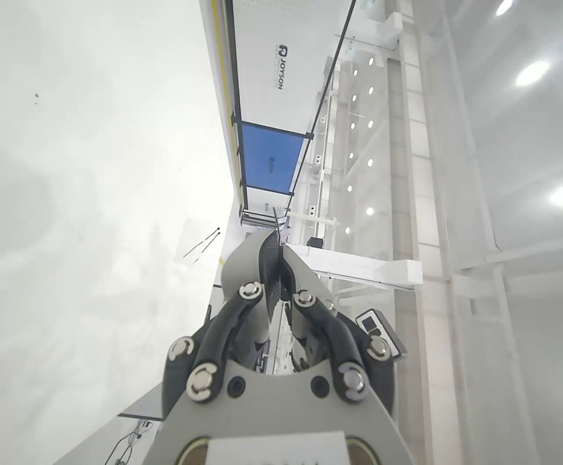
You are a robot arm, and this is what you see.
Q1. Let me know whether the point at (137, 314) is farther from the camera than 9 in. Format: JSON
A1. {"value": true}

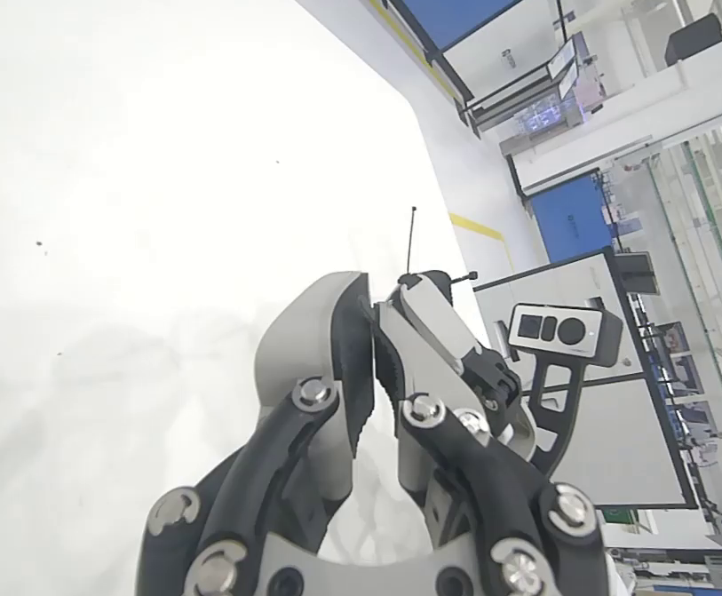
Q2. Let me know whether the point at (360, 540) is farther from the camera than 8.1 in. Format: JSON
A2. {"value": true}

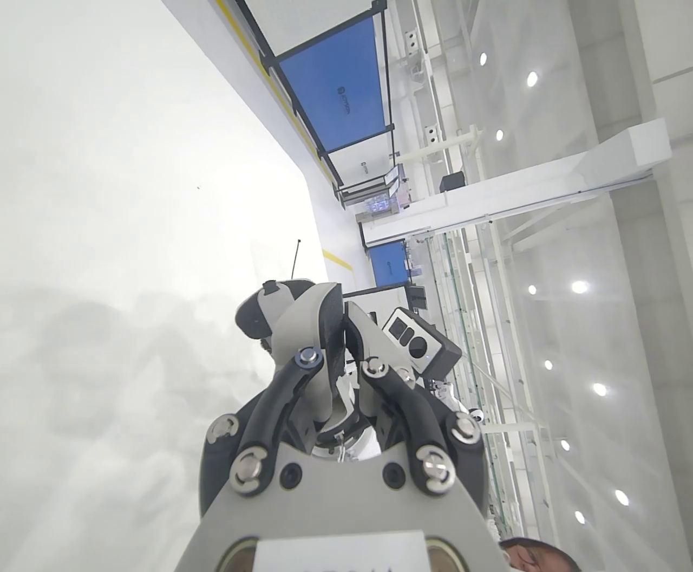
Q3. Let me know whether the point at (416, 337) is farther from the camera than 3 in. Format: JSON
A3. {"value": true}

